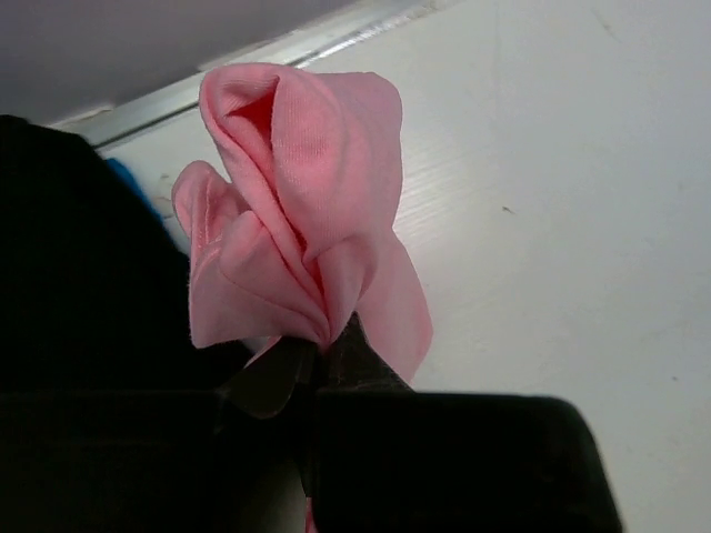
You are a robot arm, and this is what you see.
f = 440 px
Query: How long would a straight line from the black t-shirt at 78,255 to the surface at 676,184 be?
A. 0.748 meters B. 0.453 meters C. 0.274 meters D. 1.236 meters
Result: B
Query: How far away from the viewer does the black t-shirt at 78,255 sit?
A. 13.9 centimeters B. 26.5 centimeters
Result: B
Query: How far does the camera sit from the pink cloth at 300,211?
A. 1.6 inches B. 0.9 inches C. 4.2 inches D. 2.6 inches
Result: C
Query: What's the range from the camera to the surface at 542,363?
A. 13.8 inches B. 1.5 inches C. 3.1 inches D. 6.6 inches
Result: A
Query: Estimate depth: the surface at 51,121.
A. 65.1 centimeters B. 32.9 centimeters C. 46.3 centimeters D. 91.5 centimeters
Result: B
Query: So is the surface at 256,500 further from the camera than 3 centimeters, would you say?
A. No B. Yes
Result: B
